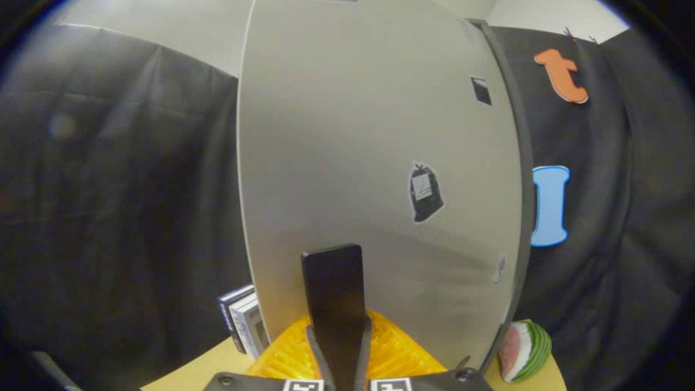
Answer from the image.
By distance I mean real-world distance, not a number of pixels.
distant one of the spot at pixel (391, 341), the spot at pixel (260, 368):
the spot at pixel (391, 341)
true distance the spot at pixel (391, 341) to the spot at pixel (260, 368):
2.4 inches
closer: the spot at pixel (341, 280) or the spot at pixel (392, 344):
the spot at pixel (392, 344)
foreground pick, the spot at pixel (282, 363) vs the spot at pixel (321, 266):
the spot at pixel (282, 363)
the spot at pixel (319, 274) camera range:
4.7 inches
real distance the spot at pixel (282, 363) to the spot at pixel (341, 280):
2.3 inches
